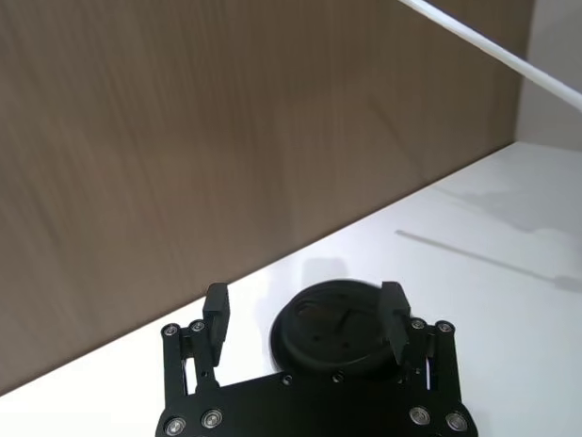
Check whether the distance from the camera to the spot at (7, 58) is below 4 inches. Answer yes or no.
No.
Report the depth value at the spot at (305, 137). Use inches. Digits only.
16.4
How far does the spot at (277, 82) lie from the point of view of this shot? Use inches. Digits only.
14.8
